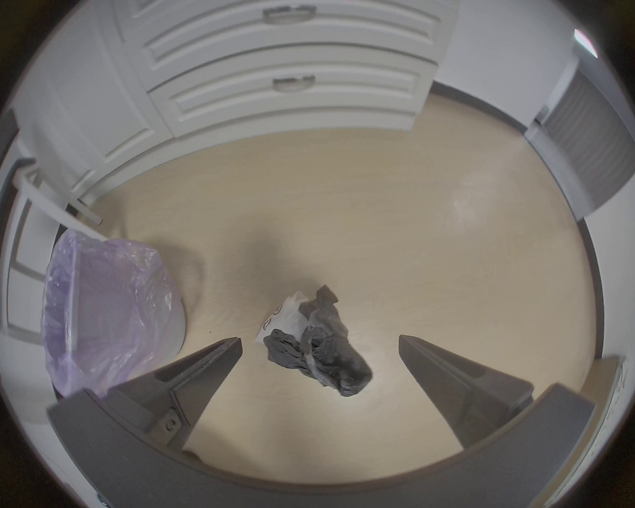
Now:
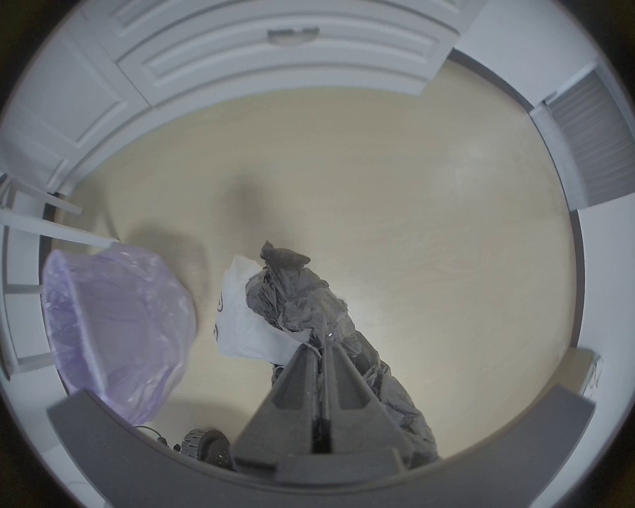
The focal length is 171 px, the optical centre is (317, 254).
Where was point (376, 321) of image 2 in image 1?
[372, 349]
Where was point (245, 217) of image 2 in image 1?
[244, 237]
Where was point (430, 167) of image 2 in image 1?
[426, 193]
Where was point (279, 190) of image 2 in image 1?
[278, 215]
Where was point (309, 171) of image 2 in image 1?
[306, 198]
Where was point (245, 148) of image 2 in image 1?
[252, 178]
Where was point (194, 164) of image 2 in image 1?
[207, 189]
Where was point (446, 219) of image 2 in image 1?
[446, 240]
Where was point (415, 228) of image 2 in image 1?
[412, 250]
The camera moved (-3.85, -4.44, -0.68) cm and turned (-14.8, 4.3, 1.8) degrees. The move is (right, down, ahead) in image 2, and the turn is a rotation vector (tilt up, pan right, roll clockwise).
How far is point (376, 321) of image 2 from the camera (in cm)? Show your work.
Same point in image 1: (372, 349)
Lens distortion: too large to triangulate
Depth: about 31.6 cm
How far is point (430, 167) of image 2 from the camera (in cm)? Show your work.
Same point in image 1: (426, 193)
Lens distortion: too large to triangulate
Depth: about 35.9 cm
